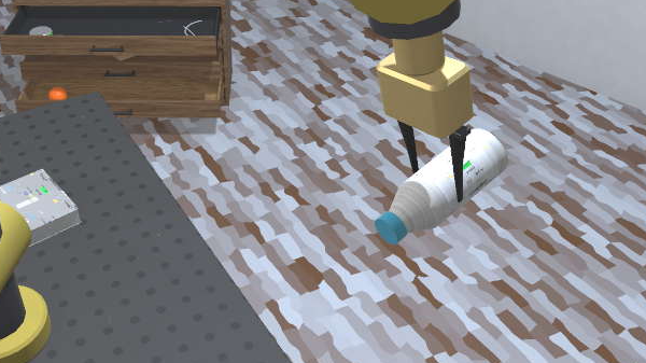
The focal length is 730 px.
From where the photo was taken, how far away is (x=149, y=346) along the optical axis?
3.162 ft

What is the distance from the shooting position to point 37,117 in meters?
1.37

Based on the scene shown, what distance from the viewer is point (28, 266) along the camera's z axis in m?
1.06

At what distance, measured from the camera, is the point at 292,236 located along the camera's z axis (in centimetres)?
250.0

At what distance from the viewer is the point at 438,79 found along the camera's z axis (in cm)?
61.5

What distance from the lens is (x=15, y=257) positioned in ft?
2.87

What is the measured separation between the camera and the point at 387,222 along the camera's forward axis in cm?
69.0

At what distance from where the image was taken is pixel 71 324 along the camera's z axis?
3.231 feet

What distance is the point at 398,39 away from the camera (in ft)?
1.99
